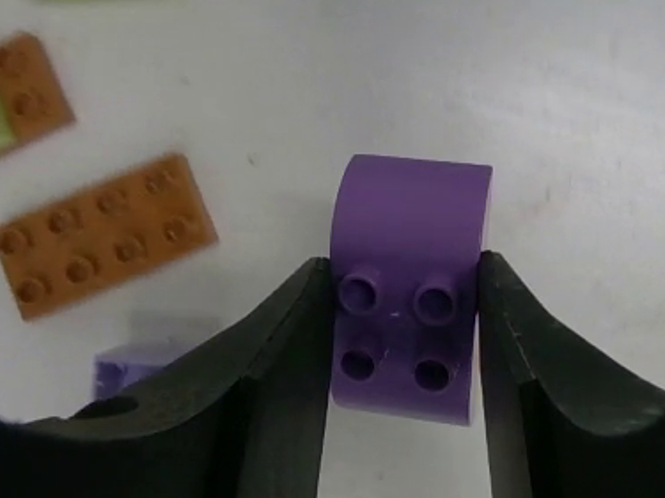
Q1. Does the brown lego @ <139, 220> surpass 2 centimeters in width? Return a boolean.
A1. True

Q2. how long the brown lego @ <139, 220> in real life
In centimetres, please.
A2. 6.5

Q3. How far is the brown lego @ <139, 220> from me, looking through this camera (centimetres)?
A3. 21.7

